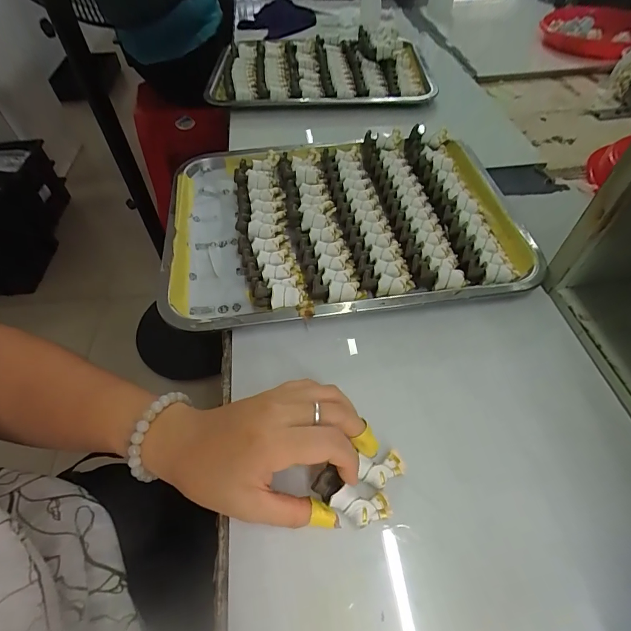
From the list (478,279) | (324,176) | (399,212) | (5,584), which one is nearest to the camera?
(5,584)

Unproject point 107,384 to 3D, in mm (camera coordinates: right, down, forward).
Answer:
(-153, 51, 278)

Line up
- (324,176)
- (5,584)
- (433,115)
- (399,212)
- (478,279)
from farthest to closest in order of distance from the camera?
(433,115) → (324,176) → (399,212) → (478,279) → (5,584)

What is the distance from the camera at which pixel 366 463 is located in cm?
24.2

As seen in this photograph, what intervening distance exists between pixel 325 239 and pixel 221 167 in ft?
0.652

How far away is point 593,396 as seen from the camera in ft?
0.919

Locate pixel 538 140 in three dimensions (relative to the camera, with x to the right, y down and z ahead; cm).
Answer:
(31.2, -24.4, 52.5)

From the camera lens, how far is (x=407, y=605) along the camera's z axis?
0.216m

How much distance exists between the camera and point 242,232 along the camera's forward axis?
0.377 meters

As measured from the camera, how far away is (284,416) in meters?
0.218

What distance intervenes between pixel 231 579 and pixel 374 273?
0.821ft

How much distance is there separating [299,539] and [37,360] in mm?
231

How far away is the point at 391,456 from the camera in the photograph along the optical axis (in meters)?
0.251

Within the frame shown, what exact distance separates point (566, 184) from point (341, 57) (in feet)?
1.487

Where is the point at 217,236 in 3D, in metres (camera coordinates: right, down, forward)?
(-0.103, -0.083, 0.396)

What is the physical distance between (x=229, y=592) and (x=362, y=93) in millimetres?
608

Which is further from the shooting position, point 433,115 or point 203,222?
point 433,115

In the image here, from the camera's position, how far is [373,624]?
21.1 centimetres

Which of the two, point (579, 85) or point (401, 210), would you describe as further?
point (579, 85)

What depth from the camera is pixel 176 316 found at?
1.036 feet

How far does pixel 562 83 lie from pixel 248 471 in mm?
773

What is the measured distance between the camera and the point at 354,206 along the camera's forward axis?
39.3 centimetres
